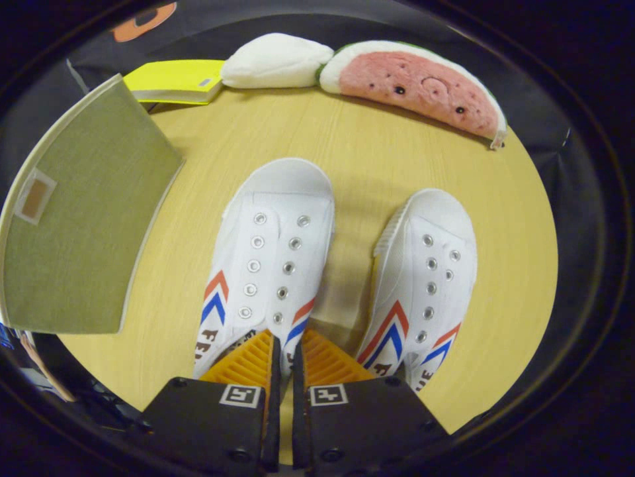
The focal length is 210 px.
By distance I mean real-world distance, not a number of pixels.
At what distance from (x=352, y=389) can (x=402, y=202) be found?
0.571ft

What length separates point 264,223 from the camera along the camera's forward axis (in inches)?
5.87

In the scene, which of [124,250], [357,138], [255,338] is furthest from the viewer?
[357,138]

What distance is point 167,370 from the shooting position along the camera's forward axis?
0.12 meters

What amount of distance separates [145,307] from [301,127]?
0.28 m

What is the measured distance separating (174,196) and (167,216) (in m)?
0.03

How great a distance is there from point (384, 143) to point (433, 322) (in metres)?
0.20

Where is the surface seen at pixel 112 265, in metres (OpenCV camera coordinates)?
(-0.193, 0.029, 0.130)

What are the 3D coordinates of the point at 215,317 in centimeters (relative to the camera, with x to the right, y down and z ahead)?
(-7.0, 6.4, 12.8)

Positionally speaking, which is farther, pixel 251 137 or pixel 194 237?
pixel 251 137

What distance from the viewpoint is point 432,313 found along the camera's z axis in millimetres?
122

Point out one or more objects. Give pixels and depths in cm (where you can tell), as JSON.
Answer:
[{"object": "storage box", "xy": [83, 218]}, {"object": "wooden table", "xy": [361, 152], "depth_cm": 20.3}, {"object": "yellow book", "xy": [176, 80]}, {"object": "white plush", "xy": [276, 60]}, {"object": "watermelon slice plush", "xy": [421, 85]}]

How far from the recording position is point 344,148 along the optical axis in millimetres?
204

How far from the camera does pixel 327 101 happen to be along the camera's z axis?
23.2cm

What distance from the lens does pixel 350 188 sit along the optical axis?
18.9 cm

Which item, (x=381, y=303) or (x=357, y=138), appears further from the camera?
(x=357, y=138)

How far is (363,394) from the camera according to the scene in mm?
58

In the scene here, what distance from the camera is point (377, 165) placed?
198 millimetres
